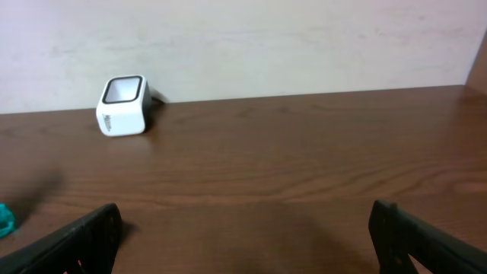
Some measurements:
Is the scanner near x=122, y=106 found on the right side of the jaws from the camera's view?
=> nope
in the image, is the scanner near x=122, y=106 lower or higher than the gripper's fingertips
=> higher
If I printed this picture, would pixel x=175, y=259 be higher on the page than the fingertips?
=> nope
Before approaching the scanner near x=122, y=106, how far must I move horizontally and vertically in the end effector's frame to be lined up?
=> left: 9.0 inches, down: 2.8 inches
